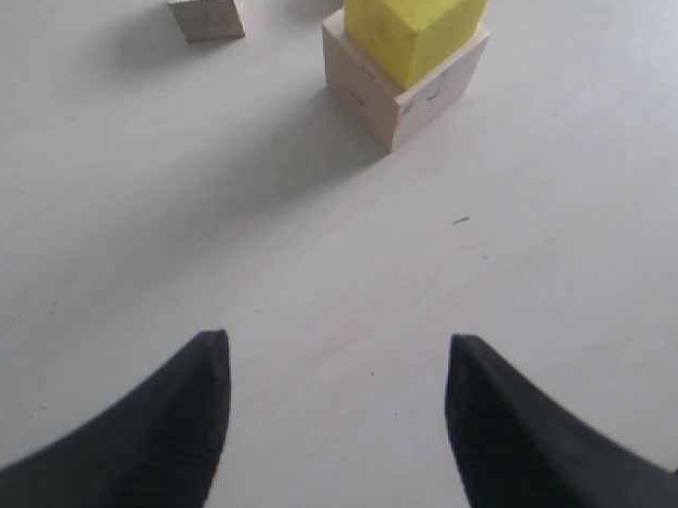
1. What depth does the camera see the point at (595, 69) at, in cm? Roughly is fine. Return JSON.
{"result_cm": 42}
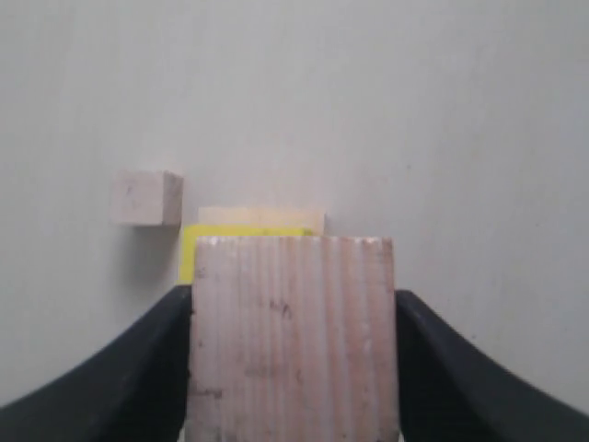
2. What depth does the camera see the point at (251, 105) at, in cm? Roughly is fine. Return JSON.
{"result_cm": 36}
